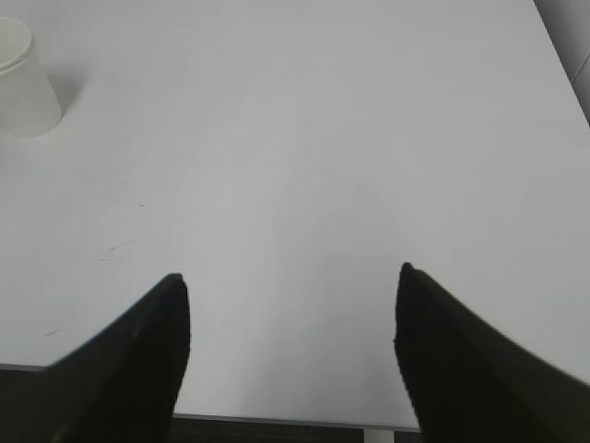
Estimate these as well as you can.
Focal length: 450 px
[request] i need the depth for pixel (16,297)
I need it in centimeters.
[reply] 34.6 cm, roughly.
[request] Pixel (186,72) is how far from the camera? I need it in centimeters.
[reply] I'd say 50.0 cm.
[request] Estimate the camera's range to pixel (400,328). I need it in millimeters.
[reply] The depth is 115 mm.
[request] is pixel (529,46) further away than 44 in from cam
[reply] no
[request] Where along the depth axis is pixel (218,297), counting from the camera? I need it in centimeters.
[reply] Looks like 34.9 cm.
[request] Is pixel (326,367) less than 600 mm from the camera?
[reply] yes
